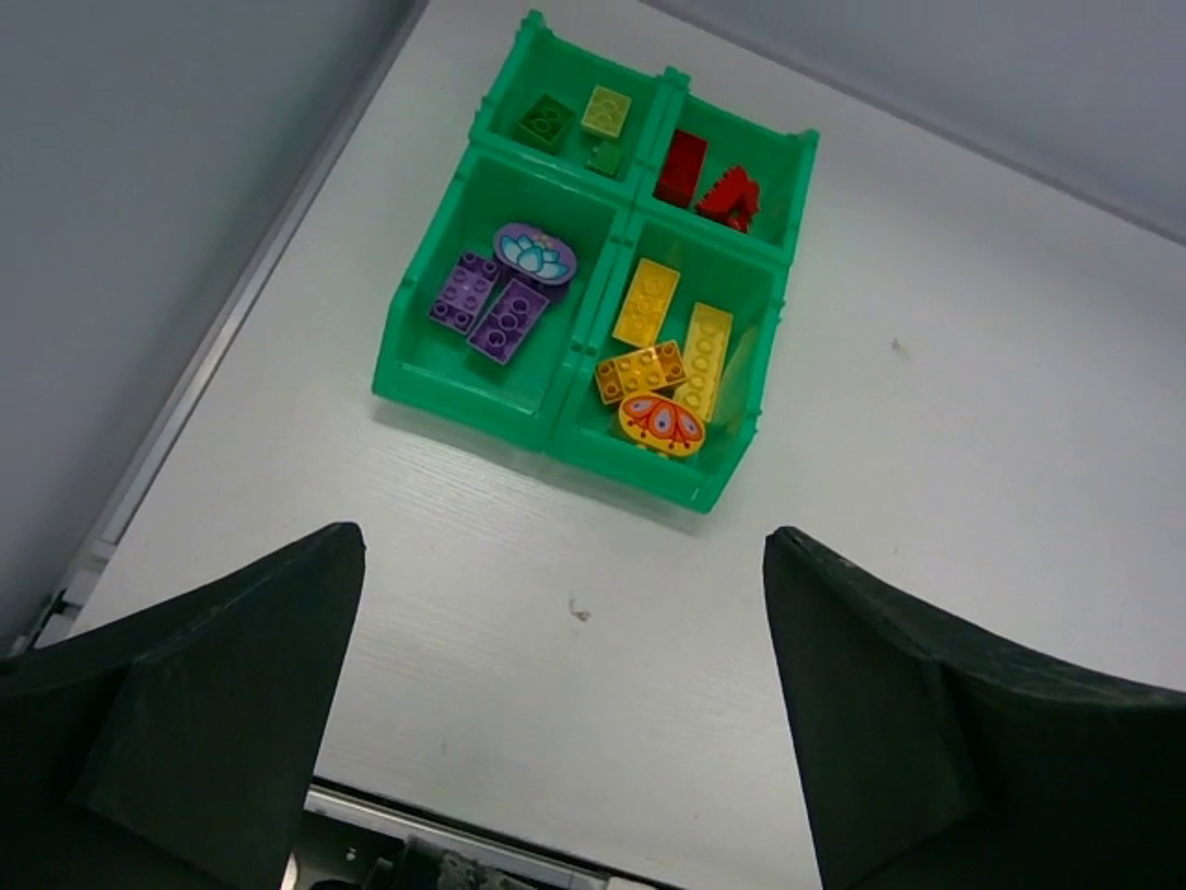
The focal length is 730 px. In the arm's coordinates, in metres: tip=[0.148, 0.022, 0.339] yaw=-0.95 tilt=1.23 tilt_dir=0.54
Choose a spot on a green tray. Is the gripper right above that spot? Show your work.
Green tray: at (538, 412)
Going straight down, the gripper lands at: (461, 656)
Gap right in the image ≈ 0.036 m
Gap up in the image ≈ 0.149 m
Image right, in the arm's axes = (cos(yaw), sin(yaw)) = (cos(-0.95), sin(-0.95)) = (0.582, -0.813)
Image up, in the arm's axes = (-sin(yaw), cos(yaw)) = (0.813, 0.582)
Move = gap right × image right + gap up × image up = 0.036 × (0.582, -0.813) + 0.149 × (0.813, 0.582) = (0.142, 0.057) m
Target = tip + move = (0.148, 0.022) + (0.142, 0.057) = (0.290, 0.079) m
Length of the move = √(0.142² + 0.057²) = 0.153 m
Lined up (within 0.02 m)? 0.153 ≥ 0.02, so no
